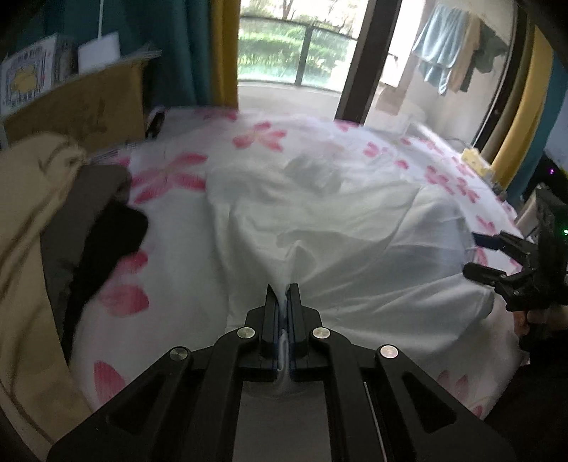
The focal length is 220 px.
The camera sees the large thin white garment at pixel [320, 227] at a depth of 188 mm.
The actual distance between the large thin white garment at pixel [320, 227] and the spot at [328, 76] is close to 2101 mm.
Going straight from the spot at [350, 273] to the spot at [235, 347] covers 108 mm.
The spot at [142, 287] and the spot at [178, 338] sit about 50 mm from each other.
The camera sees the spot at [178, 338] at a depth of 124 mm.
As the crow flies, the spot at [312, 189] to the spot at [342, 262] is 114 mm.
